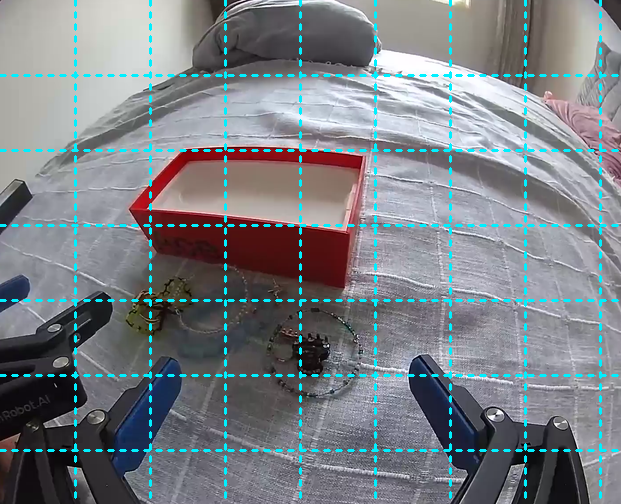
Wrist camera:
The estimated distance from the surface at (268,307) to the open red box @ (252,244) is 0.047 metres.
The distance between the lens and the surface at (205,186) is 0.224 metres.
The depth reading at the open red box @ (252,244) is 0.183 metres.
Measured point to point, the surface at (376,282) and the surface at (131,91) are 1.787 metres apart.
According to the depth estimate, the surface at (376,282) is 0.198 metres from the camera.
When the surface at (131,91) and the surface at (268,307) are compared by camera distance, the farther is the surface at (131,91).
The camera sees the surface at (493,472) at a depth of 0.038 metres.
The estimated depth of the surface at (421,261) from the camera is 0.213 metres.
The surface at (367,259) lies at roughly 0.214 metres from the camera.
